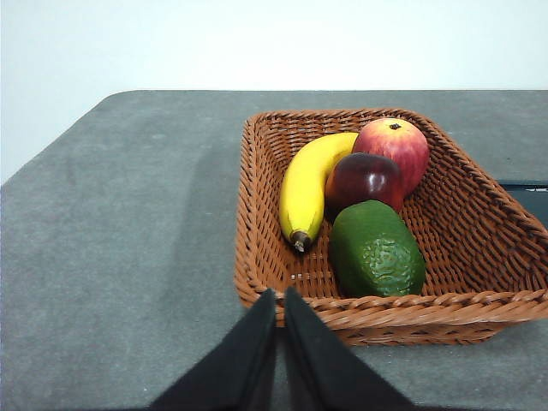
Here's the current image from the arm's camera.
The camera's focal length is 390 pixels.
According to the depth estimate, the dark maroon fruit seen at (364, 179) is 11.9 inches from the camera.
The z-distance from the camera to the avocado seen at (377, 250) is 9.3 inches.
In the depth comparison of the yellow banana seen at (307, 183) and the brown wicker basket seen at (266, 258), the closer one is the brown wicker basket.
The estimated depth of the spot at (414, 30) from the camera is 26.4 inches.
